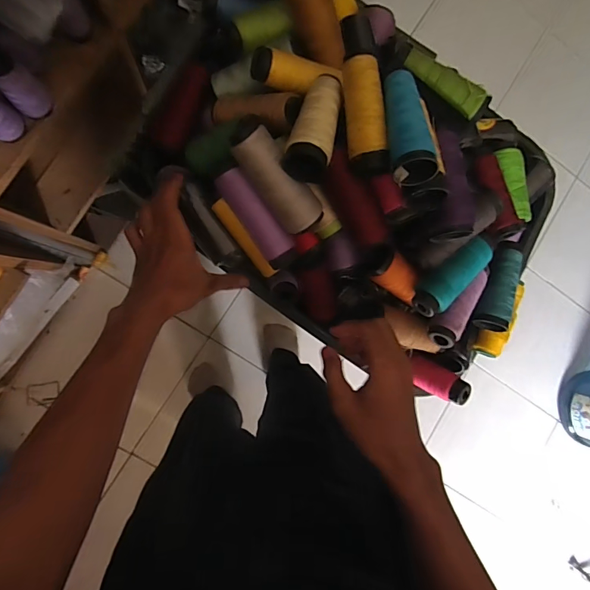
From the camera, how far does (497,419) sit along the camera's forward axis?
58.54 inches

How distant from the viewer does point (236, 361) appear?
129.2 centimetres

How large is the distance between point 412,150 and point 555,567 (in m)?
1.812

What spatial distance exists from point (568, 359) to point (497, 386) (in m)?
0.269

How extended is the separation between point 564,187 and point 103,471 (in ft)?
5.489

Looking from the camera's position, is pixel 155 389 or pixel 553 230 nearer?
pixel 155 389

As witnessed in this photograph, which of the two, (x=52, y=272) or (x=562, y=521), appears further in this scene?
(x=562, y=521)

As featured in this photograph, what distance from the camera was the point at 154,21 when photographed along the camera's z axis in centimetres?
75.3

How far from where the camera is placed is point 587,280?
1.499 metres

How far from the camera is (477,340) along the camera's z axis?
56.3cm

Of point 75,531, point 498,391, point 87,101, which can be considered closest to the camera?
point 75,531

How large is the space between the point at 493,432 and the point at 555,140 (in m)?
1.059

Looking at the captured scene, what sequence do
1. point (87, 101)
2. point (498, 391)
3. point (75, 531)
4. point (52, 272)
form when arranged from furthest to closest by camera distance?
1. point (498, 391)
2. point (52, 272)
3. point (87, 101)
4. point (75, 531)

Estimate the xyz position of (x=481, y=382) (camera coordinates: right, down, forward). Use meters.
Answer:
(0.660, 0.307, 1.452)

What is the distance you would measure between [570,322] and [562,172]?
0.539m

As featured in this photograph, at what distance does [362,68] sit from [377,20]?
186 mm

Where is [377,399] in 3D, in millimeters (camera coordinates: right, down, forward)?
(70, 87, 350)

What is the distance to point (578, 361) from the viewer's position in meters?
1.463

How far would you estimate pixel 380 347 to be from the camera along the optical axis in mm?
360

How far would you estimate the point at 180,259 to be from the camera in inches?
17.37

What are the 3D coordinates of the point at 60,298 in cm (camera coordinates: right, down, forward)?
(-63.9, 0.8, 116.4)

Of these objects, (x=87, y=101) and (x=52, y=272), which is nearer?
(x=87, y=101)

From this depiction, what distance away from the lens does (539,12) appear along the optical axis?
1345 mm
